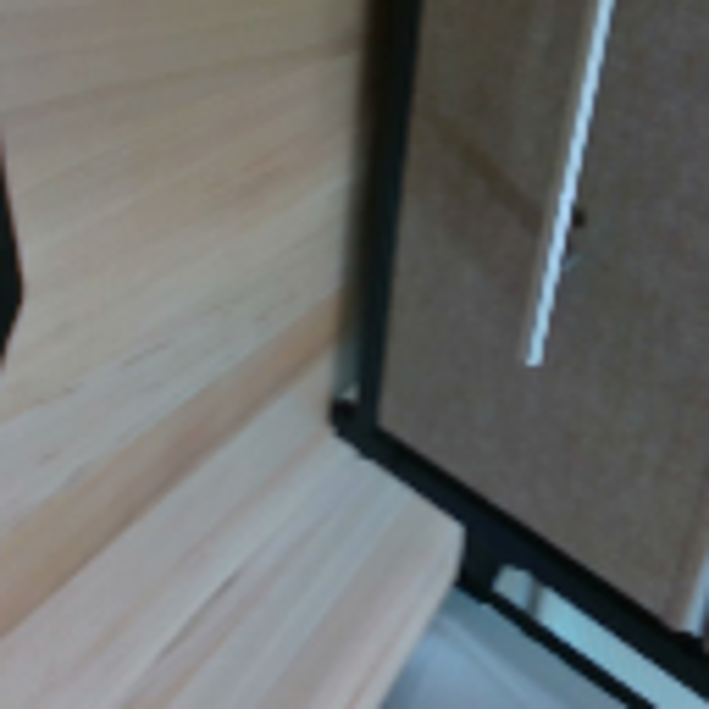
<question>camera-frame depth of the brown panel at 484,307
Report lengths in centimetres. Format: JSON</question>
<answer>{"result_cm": 37.7}</answer>
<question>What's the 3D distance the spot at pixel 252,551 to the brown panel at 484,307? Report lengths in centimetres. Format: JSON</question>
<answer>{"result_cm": 17.0}</answer>
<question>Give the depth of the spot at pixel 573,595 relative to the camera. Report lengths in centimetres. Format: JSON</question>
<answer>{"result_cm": 38.6}</answer>
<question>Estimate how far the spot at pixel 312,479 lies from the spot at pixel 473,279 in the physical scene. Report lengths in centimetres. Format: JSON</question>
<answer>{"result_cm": 14.4}</answer>
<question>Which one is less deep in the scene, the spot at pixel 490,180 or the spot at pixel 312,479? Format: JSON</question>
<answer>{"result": "spot at pixel 490,180"}</answer>
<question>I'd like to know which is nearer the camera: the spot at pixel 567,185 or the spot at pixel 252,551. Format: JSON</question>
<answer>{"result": "spot at pixel 567,185"}</answer>
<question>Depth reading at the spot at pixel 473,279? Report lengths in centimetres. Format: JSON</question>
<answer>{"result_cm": 37.7}</answer>
